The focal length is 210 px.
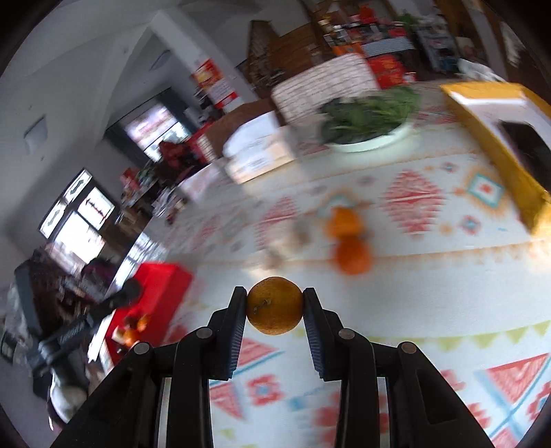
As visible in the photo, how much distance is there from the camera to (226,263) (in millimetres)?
306

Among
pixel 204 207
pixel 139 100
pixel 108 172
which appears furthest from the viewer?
pixel 139 100

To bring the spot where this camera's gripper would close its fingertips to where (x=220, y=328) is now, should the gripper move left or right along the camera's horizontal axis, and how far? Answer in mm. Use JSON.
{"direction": "left", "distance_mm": 23}

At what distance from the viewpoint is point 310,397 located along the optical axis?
0.416 feet

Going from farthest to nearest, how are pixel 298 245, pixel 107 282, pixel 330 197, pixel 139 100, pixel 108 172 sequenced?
pixel 139 100 > pixel 108 172 > pixel 107 282 > pixel 330 197 > pixel 298 245

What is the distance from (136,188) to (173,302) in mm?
4480

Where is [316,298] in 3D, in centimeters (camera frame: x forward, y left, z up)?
(10.5, -2.3, -3.1)

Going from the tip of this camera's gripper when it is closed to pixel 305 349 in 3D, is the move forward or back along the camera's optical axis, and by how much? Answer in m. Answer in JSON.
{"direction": "forward", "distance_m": 0.029}

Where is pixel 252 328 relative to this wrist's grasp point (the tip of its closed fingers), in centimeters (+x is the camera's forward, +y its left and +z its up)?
(7.4, 2.1, -5.6)

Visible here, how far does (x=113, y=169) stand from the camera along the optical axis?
4156 mm

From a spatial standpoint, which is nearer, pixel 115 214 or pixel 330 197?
pixel 330 197

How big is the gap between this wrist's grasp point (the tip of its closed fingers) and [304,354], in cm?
7.0

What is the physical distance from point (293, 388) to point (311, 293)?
0.314ft

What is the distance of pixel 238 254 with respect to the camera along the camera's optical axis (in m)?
0.303

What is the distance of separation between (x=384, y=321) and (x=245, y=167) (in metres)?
0.384

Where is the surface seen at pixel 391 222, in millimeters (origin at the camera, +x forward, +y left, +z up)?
(187, -119, 16)

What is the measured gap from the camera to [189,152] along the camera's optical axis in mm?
3477

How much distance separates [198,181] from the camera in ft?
2.530

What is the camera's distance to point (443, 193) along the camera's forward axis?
0.163m

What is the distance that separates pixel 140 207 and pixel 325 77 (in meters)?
4.641

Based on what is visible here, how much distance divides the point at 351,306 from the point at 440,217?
0.121 meters

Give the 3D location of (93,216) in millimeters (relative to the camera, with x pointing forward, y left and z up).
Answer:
(3767, 4326, 522)

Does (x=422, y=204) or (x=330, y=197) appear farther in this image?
(x=330, y=197)

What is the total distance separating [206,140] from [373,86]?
2.788 ft

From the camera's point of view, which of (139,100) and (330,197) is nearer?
(330,197)

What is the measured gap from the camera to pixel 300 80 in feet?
2.199

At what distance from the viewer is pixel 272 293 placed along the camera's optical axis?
0.366 ft
